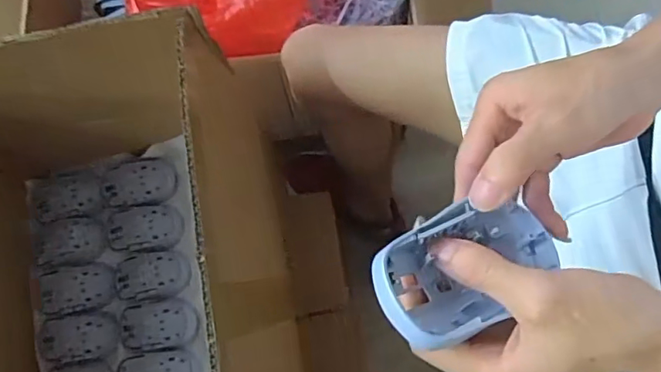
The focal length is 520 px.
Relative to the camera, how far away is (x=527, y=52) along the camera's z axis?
47.7cm

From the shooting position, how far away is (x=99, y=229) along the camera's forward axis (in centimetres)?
73.0

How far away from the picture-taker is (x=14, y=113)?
58.9 centimetres

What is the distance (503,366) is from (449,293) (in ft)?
0.152

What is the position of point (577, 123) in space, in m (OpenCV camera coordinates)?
(0.124, -0.031, 0.255)

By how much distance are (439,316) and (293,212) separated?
21.43 inches

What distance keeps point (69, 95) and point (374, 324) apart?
23.45 inches

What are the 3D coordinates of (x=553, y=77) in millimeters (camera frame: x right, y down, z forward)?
(120, -58, 274)

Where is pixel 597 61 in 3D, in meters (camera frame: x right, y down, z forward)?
(0.142, -0.066, 0.270)

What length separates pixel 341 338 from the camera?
87.1cm

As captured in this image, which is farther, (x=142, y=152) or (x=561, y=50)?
(x=142, y=152)

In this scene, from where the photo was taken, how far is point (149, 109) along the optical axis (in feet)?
2.052

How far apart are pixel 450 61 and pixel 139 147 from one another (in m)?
0.440

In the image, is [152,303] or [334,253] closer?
[152,303]

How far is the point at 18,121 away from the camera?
1.990ft

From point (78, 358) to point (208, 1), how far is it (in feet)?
1.590

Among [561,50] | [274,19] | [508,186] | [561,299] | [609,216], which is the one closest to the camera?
[561,299]

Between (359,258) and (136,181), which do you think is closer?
(136,181)

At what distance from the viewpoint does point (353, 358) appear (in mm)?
885

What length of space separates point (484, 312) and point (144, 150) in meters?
0.587

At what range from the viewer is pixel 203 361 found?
0.685m

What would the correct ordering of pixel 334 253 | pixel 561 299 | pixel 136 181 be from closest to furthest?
pixel 561 299 < pixel 136 181 < pixel 334 253

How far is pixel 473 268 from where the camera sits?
9.90 inches
